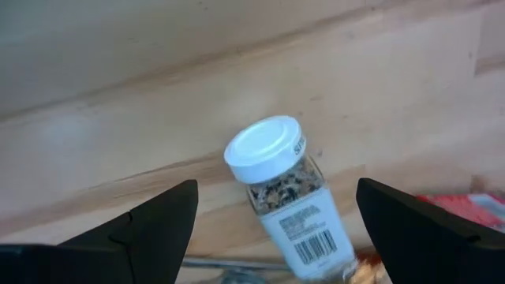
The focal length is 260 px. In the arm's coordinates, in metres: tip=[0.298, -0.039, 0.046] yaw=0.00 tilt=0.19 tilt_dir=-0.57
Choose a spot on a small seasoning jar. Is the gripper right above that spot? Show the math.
Small seasoning jar: pixel (271, 164)
Going straight down, the gripper lands at: (270, 168)
Error right in the image: about 0.001 m
Error up in the image: about 0.002 m
Image right, in the arm's axes = (cos(yaw), sin(yaw)) = (cos(0.00), sin(0.00)) = (1.000, 0.000)
Image up, in the arm's axes = (-sin(yaw), cos(yaw)) = (0.000, 1.000)
Move = error right * image right + error up * image up = 0.001 * (1.000, 0.000) + 0.002 * (0.000, 1.000) = (0.001, 0.002) m
Goal = tip + move = (0.298, -0.039) + (0.001, 0.002) = (0.299, -0.037) m
Distance to move = sqrt(0.001^2 + 0.002^2) = 0.002 m
Lined up (within 0.02 m)? 0.002 < 0.02, so yes
